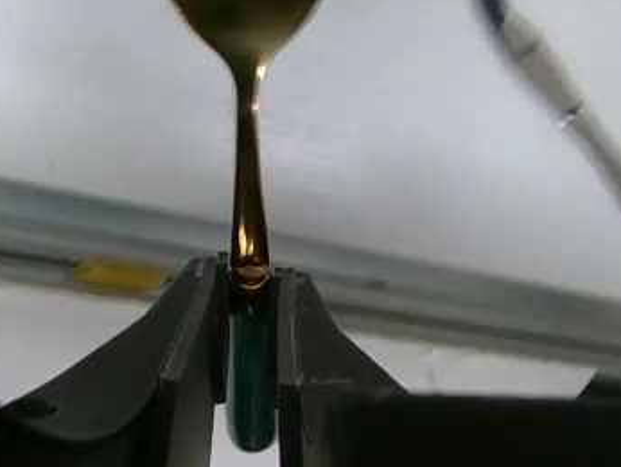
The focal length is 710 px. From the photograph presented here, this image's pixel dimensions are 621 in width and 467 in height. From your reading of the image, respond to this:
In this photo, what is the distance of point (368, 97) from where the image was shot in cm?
29.9

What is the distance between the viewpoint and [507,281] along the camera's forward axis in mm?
387

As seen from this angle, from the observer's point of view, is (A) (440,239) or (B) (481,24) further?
(A) (440,239)

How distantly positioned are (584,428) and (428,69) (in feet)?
0.916

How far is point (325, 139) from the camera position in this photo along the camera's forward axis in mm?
304

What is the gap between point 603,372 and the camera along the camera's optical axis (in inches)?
17.39

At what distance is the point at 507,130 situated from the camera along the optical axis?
0.331 m

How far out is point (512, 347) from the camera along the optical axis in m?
0.412

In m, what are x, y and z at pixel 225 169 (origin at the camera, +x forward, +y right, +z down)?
(0.298, -0.036, -0.027)

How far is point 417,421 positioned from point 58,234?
0.279 metres

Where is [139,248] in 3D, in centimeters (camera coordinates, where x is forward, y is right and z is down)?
(30.7, -7.5, 0.7)

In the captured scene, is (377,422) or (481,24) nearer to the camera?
(377,422)

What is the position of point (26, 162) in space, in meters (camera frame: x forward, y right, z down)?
(0.268, -0.111, -0.028)

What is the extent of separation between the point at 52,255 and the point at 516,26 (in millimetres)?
221

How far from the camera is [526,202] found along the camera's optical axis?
359 millimetres

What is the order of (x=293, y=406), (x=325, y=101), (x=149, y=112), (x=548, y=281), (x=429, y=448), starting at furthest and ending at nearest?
1. (x=548, y=281)
2. (x=325, y=101)
3. (x=149, y=112)
4. (x=293, y=406)
5. (x=429, y=448)

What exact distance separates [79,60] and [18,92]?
26mm

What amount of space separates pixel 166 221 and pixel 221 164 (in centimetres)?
3.5

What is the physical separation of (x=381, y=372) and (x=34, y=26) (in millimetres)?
206

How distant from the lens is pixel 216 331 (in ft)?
0.447

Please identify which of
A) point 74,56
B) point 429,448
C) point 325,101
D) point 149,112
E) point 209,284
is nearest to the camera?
point 429,448

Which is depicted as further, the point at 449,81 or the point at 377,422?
the point at 449,81

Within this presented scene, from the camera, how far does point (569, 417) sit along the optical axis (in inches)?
1.38
